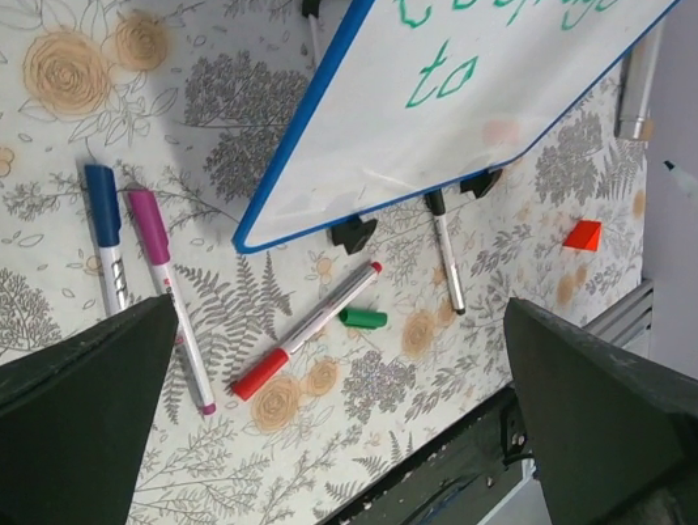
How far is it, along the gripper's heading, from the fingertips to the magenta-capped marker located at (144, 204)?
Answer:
12.0 centimetres
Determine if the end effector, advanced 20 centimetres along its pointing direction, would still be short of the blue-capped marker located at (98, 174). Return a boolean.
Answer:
false
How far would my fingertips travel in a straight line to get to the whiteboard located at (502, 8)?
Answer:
17.4 centimetres
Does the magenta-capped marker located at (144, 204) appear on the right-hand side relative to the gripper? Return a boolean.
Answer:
false
